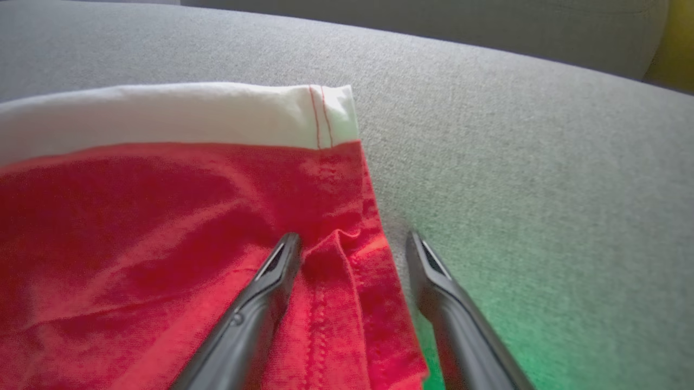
Camera distance of pixel [557, 44]? 24.8 cm
How far is pixel [606, 35] from where the picture was taken? 23.7 cm
Find which of pixel [571, 227] and pixel [515, 36] lies farther from the camera. pixel [515, 36]
So how far away from us is pixel [545, 38] in this picture? 24.9 cm
Looking at this photo, what's the depth of pixel [599, 260]? 10.4 cm
